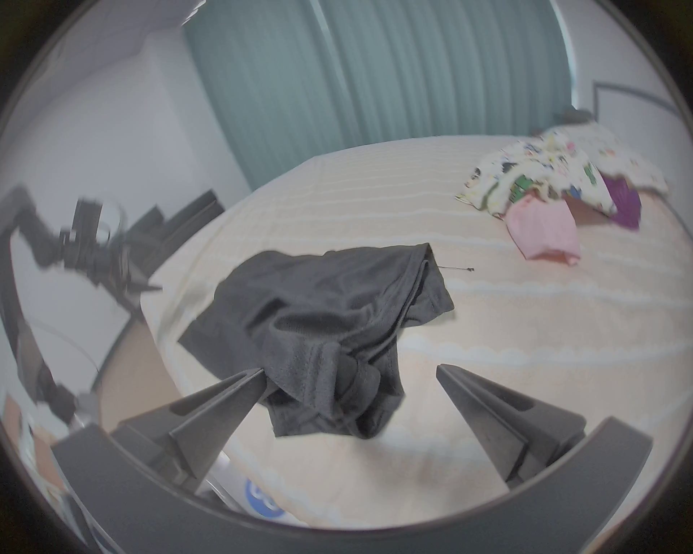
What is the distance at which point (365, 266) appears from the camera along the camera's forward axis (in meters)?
0.209

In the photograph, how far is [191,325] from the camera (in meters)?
0.255

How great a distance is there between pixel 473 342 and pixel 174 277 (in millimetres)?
738

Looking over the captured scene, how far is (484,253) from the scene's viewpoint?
0.200m

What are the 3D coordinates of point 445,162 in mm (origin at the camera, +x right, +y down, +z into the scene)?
(298, -346, 469)

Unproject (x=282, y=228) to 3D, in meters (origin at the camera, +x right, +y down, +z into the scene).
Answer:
(-0.153, -0.118, 0.426)

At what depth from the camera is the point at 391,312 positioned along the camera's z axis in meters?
0.167

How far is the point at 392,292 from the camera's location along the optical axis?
0.182m

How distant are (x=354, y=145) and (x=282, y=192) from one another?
1.130 metres

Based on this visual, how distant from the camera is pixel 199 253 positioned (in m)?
0.528

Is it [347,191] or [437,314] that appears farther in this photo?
[347,191]

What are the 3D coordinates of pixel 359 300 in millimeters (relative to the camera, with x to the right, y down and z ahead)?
(14, 23, 186)

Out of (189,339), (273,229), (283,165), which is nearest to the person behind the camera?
(189,339)

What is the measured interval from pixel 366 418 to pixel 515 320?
157mm

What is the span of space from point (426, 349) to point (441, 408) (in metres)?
0.051

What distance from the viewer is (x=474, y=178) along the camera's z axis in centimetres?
26.8

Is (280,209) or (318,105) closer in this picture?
(280,209)

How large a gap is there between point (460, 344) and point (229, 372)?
0.233 metres

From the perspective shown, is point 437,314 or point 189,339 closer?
point 437,314

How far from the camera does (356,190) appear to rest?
46.0 centimetres

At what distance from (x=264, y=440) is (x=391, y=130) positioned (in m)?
1.746

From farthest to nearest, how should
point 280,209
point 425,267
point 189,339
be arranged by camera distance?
point 280,209
point 189,339
point 425,267

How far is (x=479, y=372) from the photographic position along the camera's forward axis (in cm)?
12.0
